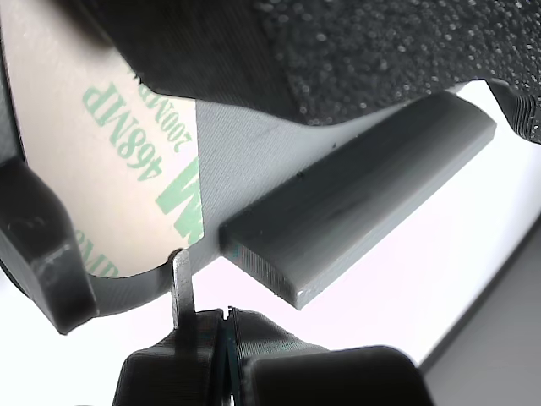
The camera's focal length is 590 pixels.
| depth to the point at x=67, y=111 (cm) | 7.2 |
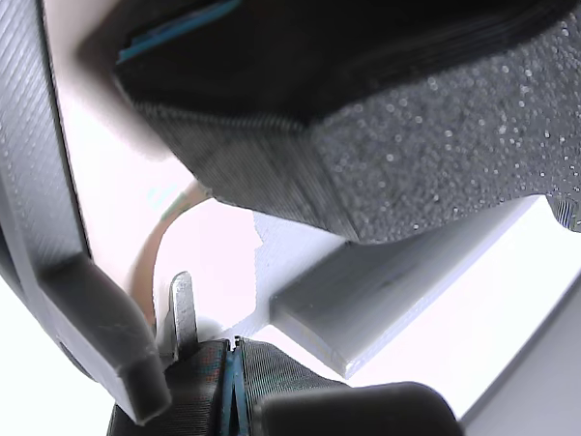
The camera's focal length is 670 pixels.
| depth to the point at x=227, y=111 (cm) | 6.2 |
